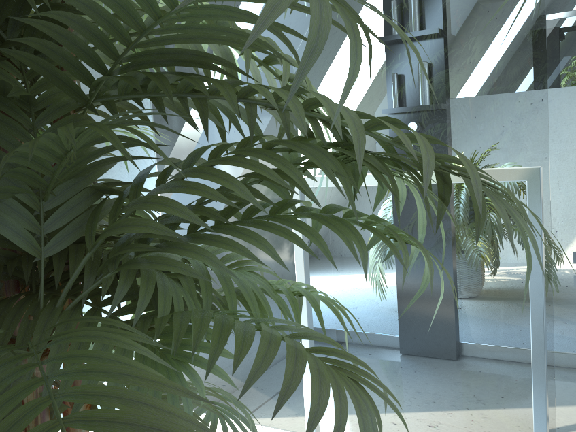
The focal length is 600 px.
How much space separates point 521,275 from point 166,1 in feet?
4.27

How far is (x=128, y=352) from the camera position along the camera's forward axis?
49 cm

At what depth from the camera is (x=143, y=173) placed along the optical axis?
535mm

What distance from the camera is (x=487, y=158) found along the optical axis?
4.90 feet

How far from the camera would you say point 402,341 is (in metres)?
1.67

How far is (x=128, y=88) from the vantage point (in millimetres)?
550

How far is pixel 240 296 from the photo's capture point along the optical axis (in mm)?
603

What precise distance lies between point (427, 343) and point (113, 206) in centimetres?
127

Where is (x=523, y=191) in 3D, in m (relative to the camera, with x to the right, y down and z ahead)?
(0.57, -0.06, 1.46)

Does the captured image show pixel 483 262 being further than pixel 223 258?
Yes

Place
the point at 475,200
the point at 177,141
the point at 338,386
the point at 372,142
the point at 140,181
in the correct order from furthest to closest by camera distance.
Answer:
the point at 177,141
the point at 372,142
the point at 475,200
the point at 140,181
the point at 338,386

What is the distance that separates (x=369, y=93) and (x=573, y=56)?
1097mm

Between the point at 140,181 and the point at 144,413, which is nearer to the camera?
the point at 144,413

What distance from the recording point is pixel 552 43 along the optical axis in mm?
2293

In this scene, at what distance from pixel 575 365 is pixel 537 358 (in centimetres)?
120

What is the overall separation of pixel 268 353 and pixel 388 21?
248 mm

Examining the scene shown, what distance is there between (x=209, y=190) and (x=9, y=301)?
224 mm

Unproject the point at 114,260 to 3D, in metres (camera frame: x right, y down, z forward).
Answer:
(-0.15, 0.04, 0.52)

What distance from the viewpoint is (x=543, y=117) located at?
142 centimetres

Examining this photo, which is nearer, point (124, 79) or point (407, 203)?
point (124, 79)

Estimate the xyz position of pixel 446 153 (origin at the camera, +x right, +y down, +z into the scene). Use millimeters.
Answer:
(404, -160, 1543)

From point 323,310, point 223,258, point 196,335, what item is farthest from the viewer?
point 323,310

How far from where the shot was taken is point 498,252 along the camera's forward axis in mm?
1511
